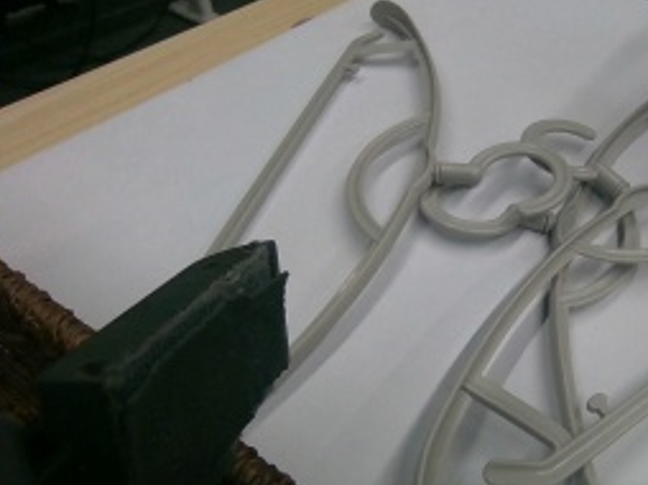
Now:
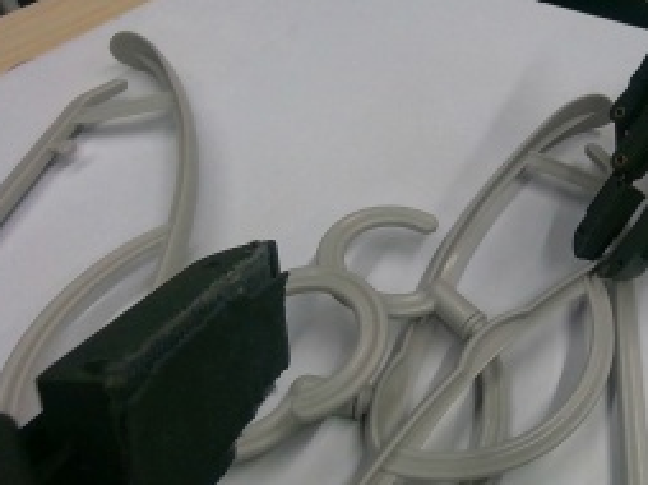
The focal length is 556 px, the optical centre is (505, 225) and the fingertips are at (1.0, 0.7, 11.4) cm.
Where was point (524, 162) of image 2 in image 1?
out of view
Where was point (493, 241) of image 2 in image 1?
[634, 150]
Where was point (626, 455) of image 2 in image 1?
out of view
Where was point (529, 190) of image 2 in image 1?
out of view
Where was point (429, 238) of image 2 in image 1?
[590, 143]
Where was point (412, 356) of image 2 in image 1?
[578, 206]
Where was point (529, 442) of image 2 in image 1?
out of view
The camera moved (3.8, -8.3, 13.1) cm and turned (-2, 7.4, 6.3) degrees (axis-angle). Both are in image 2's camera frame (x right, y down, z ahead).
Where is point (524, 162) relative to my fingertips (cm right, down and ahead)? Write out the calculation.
Match in image 1: out of view, so can't triangulate
Depth ≈ 31.9 cm
Right of the camera = (x − centre x) × depth / focal length = (524 − 505) × 31.9 / 556 = 1.1 cm
Down from the camera = (y − centre y) × depth / focal length = (162 − 225) × 31.9 / 556 = -3.6 cm
Offset = (right, down, depth) − fingertips = (1.1, -3.6, 31.9) − (1.0, 0.7, 11.4) = (0.1, -4.3, 20.5) cm
Would closing now pinch that exact spot? no
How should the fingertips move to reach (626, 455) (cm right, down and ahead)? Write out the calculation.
Match in image 1: out of view, so can't triangulate
Depth ≈ 21.7 cm
Right of the camera = (x − centre x) × depth / focal length = (626 − 505) × 21.7 / 556 = 4.7 cm
Down from the camera = (y − centre y) × depth / focal length = (455 − 225) × 21.7 / 556 = 9.0 cm
Offset = (right, down, depth) − fingertips = (4.7, 9.0, 21.7) − (1.0, 0.7, 11.4) = (3.7, 8.3, 10.3) cm
Would closing now pinch that exact spot? no
